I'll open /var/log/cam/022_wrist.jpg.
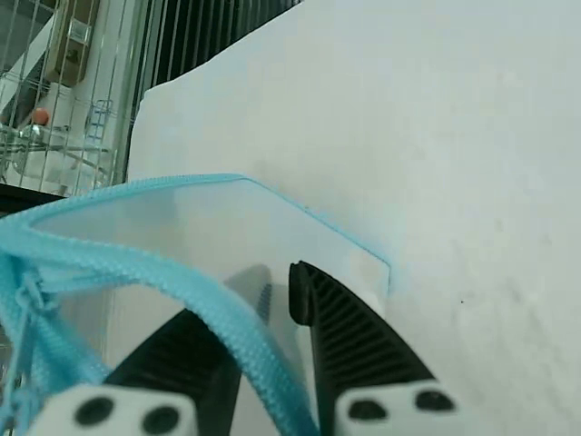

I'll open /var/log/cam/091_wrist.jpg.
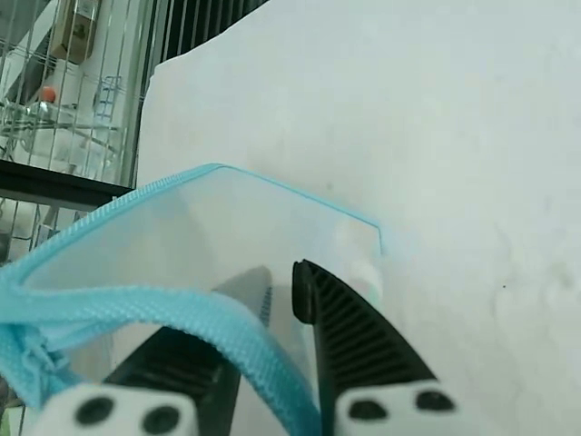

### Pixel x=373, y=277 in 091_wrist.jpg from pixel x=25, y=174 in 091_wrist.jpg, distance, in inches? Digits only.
18.3

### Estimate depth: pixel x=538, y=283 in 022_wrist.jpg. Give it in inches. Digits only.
8.5

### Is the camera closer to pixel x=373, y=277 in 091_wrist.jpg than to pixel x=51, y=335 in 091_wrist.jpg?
No.

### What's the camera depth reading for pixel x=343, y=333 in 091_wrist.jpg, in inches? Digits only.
3.9

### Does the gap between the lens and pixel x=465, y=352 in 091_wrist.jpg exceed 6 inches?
Yes.

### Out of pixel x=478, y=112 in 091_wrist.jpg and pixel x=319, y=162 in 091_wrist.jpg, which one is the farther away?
pixel x=319, y=162 in 091_wrist.jpg

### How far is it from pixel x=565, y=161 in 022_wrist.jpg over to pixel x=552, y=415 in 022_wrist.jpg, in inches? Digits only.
5.1

